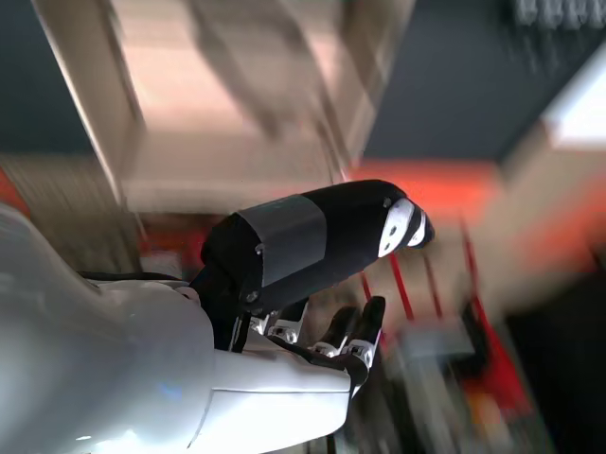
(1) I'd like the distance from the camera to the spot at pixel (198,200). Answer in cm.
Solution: 34.2 cm
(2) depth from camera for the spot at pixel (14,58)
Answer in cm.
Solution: 30.7 cm
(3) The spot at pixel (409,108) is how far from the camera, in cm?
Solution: 38.5 cm
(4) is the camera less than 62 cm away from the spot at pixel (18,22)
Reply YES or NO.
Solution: YES
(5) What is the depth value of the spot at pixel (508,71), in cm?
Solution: 35.6 cm
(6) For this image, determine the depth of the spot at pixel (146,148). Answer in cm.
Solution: 34.6 cm
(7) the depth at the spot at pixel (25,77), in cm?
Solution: 32.2 cm
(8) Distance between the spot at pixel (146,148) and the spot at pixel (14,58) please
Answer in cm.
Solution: 12.1 cm
